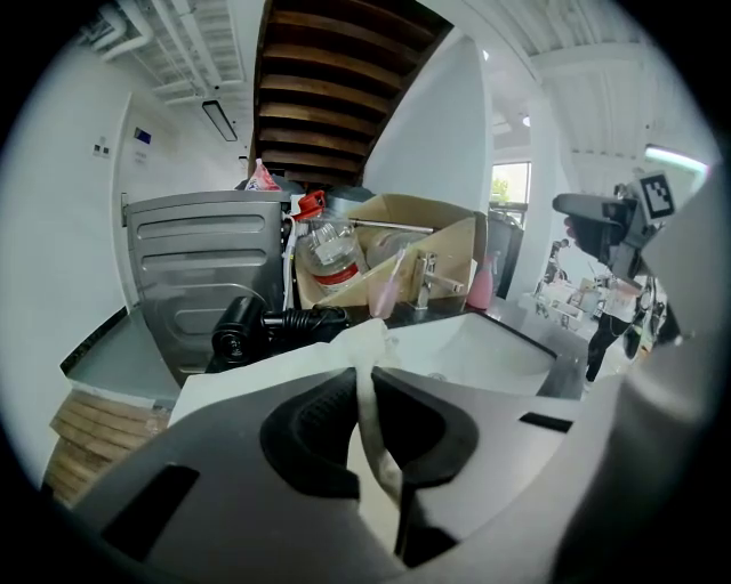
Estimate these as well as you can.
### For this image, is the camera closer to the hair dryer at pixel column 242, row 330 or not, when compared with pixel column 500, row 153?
yes

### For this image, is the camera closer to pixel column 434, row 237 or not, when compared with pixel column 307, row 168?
yes

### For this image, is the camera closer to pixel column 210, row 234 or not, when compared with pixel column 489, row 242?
yes

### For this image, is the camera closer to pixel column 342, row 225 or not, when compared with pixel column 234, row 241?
no

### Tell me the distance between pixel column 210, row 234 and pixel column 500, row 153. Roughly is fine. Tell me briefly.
Best guess: 397cm.

